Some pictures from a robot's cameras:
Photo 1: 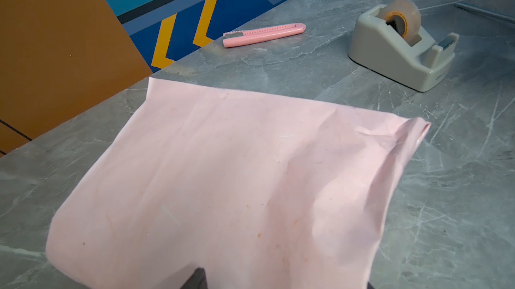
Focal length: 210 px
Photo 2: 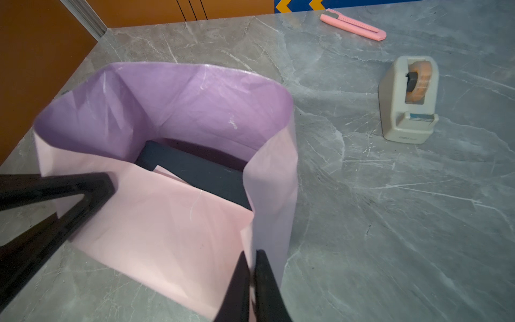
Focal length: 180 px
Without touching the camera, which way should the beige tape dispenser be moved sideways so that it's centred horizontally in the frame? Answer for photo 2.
left
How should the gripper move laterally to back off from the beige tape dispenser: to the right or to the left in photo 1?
left
